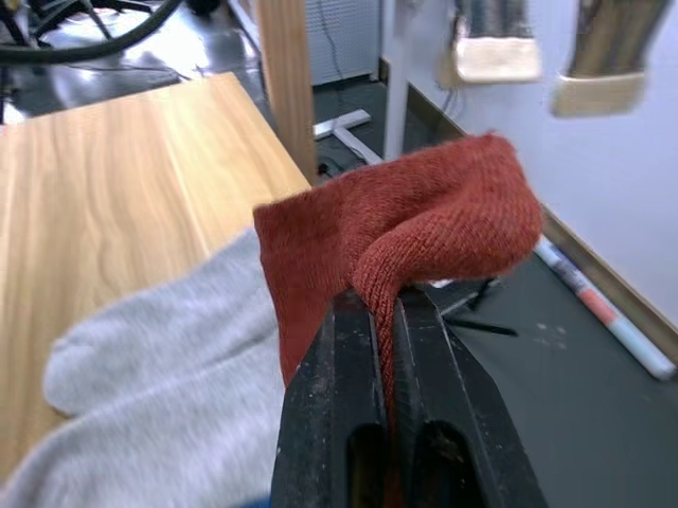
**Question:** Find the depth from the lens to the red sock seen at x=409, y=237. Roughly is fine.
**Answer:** 8 cm

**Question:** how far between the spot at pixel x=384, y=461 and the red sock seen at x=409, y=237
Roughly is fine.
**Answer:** 4 cm

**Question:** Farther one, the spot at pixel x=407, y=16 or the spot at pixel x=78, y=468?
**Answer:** the spot at pixel x=407, y=16

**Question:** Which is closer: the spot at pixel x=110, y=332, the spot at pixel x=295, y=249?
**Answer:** the spot at pixel x=295, y=249

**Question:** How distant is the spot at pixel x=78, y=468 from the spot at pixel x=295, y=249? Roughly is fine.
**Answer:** 17 cm

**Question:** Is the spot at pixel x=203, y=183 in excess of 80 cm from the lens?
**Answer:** no

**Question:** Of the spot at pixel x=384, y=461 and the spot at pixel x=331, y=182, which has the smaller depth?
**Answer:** the spot at pixel x=384, y=461

